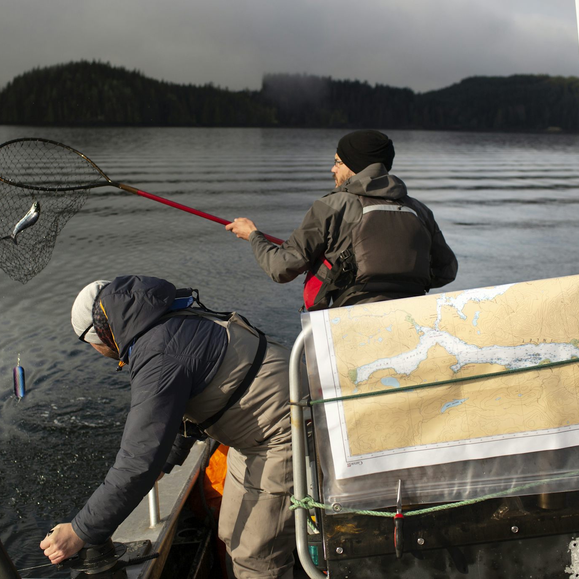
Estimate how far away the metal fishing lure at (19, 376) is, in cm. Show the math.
Edges: (18, 353), (21, 398)
Actual span ≈ 31.7 cm
Span in the image = √((21 − 18)² + (398 − 353)²) = 45 px
Focal length ≈ 630 px
Depth = focal length × actual span / span in the image = 630 × 31.7 / 45 = 443.8 cm
